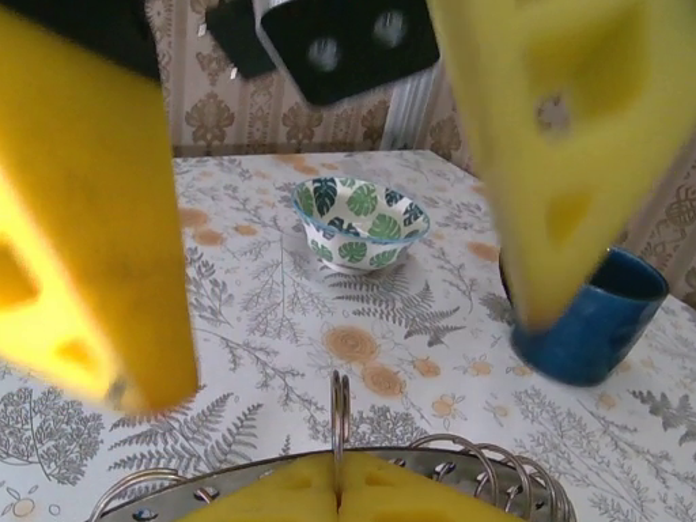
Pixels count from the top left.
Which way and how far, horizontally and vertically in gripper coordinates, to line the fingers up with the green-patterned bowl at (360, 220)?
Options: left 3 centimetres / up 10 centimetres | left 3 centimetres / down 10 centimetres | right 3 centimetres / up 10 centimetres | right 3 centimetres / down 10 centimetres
right 3 centimetres / down 10 centimetres
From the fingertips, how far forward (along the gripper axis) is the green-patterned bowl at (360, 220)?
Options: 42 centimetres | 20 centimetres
42 centimetres
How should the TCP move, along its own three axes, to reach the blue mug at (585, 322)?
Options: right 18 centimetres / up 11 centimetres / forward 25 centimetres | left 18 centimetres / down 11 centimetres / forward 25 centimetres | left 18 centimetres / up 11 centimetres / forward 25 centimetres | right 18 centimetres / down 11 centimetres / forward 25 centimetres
right 18 centimetres / down 11 centimetres / forward 25 centimetres
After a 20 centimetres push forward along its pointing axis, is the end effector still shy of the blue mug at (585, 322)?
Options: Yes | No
Yes
